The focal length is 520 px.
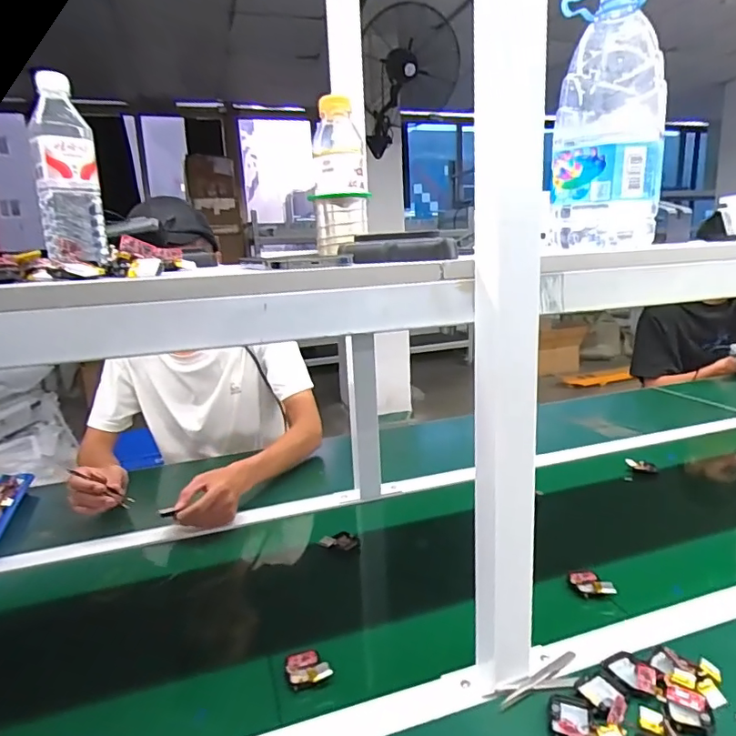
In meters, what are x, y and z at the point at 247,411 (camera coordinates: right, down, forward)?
(-0.269, 0.097, 1.152)

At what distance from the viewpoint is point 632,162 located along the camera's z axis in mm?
485

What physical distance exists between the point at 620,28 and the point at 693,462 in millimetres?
1605

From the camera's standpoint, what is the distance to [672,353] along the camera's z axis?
5.414 feet

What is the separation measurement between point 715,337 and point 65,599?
1797mm

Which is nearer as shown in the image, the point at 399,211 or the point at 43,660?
the point at 43,660

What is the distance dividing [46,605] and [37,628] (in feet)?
0.318

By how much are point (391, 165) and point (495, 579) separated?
246.5 centimetres

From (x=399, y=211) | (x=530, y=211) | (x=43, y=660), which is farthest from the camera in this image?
(x=399, y=211)

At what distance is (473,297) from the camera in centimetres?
45.4

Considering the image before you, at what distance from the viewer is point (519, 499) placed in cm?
46.2

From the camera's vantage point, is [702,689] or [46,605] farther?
[46,605]

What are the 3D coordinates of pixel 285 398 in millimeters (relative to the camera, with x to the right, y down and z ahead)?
(-174, 63, 1086)

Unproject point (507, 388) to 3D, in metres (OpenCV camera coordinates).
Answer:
(0.119, 0.017, 0.441)

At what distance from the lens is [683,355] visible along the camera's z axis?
5.356ft

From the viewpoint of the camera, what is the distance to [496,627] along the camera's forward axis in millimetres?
488

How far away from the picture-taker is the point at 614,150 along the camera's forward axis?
0.485 meters

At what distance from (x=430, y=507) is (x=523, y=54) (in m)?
0.726

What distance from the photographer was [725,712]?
46.4 centimetres

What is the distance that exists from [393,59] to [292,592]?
7.093 ft

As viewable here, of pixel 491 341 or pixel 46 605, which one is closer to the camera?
pixel 491 341

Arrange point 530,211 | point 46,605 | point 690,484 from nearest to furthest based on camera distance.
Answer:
1. point 530,211
2. point 46,605
3. point 690,484

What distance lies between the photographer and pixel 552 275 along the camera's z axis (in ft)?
1.553
